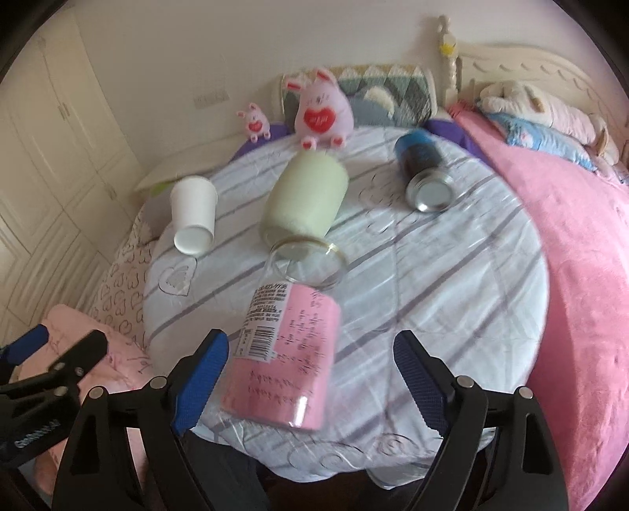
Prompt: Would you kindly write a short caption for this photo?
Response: Robot grippers at a bedroom table

Prompt: Estimate depth: the striped cloth @ (452, 283). Tell me briefly.
Response: Depth: 7.7 inches.

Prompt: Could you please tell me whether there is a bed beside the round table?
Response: Yes, there is.

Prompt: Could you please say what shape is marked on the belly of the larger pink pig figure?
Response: A red heart

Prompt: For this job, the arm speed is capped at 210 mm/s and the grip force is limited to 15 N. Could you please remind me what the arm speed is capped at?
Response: 210 mm/s

